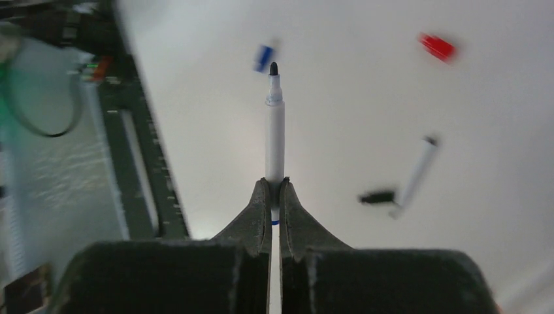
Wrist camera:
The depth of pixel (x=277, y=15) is 370 mm.
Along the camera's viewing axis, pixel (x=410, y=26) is 294 mm out.
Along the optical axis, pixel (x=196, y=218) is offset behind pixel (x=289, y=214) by 301 mm.
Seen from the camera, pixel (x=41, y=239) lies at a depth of 574 mm.
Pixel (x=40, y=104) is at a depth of 626 mm.
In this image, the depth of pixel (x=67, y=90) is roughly 578 mm.
